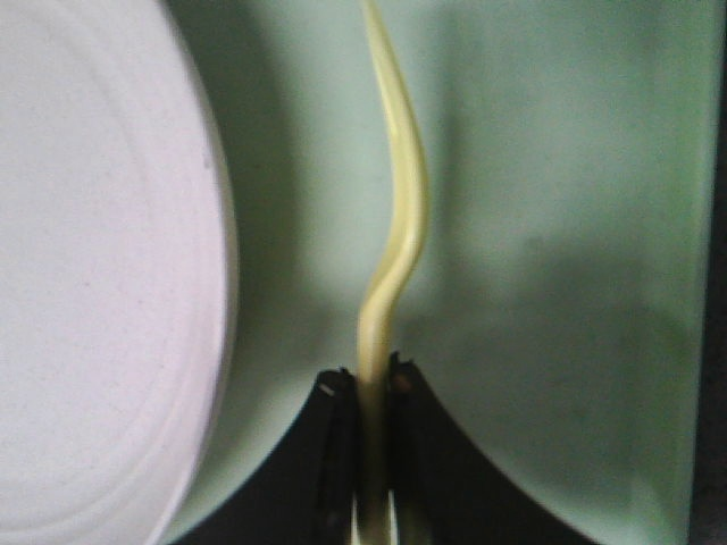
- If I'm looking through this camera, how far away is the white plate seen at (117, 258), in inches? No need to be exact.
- approx. 6 inches
